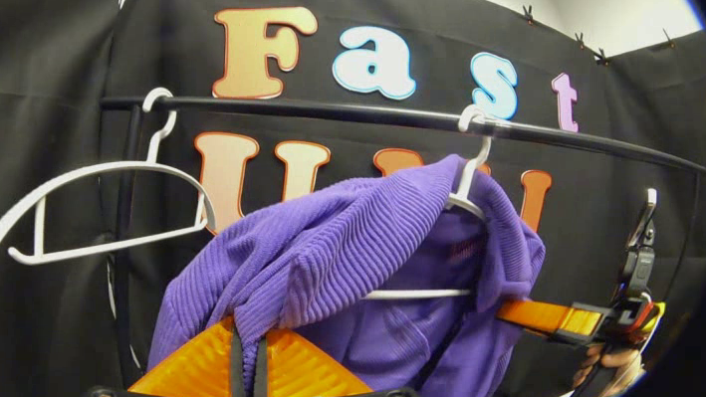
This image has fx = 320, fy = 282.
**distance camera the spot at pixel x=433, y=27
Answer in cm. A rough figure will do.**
81 centimetres

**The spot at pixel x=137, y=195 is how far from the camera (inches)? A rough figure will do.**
27 inches

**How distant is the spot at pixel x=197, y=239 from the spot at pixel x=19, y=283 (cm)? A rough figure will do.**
47 centimetres

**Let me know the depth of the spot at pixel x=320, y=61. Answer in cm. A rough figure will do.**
74 centimetres

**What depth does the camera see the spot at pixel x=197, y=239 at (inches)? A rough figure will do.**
29 inches

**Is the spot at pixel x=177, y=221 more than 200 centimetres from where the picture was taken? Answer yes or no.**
no

